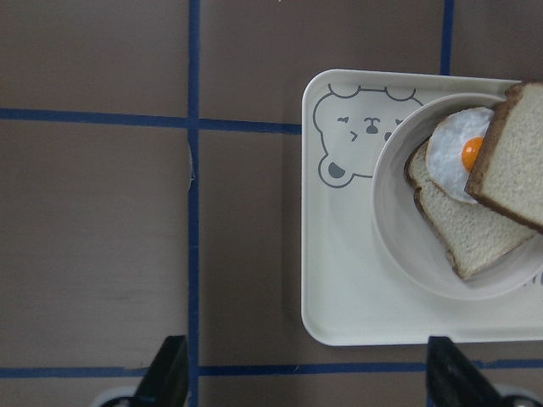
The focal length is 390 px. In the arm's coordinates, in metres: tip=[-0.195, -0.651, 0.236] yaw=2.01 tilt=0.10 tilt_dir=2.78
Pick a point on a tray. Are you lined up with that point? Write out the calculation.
Tray: at (359, 300)
Spot straight below the gripper: (268, 253)
Gap right in the image ≈ 0.092 m
Gap up in the image ≈ -0.049 m
Image right, in the arm's axes = (cos(yaw), sin(yaw)) = (cos(2.01), sin(2.01)) = (-0.425, 0.905)
Image up, in the arm's axes = (-sin(yaw), cos(yaw)) = (-0.905, -0.425)
Move = gap right × image right + gap up × image up = 0.092 × (-0.425, 0.905) + (-0.049) × (-0.905, -0.425) = (0.005, 0.104) m
Target = tip + move = (-0.195, -0.651) + (0.005, 0.104) = (-0.190, -0.547) m
Distance to move = √(0.005² + 0.104²) = 0.104 m
Lined up (within 0.02 m)? 0.104 ≥ 0.02, so no
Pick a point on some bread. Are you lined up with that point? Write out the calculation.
Bread: at (476, 235)
Spot straight below the gripper: (268, 253)
Gap right in the image ≈ 0.192 m
Gap up in the image ≈ 0.021 m
Image right, in the arm's axes = (cos(yaw), sin(yaw)) = (cos(2.01), sin(2.01)) = (-0.425, 0.905)
Image up, in the arm's axes = (-sin(yaw), cos(yaw)) = (-0.905, -0.425)
Move = gap right × image right + gap up × image up = 0.192 × (-0.425, 0.905) + 0.021 × (-0.905, -0.425) = (-0.101, 0.165) m
Target = tip + move = (-0.195, -0.651) + (-0.101, 0.165) = (-0.296, -0.486) m
Distance to move = √((-0.101)² + 0.165²) = 0.193 m
Lined up (within 0.02 m)? 0.193 ≥ 0.02, so no
